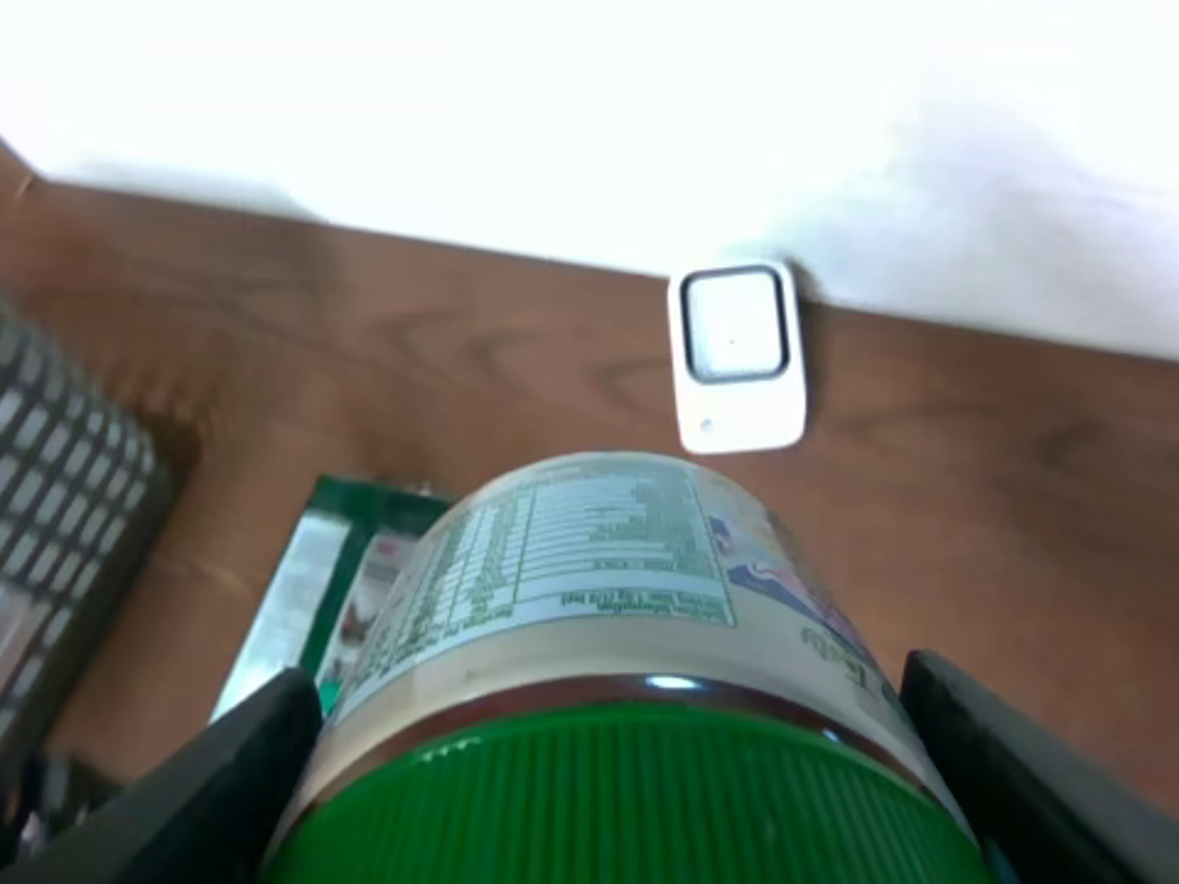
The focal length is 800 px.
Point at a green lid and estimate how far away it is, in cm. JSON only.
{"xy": [595, 794], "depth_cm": 6.1}
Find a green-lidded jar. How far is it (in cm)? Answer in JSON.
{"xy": [617, 720], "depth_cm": 6.5}
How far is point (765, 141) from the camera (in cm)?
52.6
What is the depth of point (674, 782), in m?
0.062
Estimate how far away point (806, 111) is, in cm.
49.7
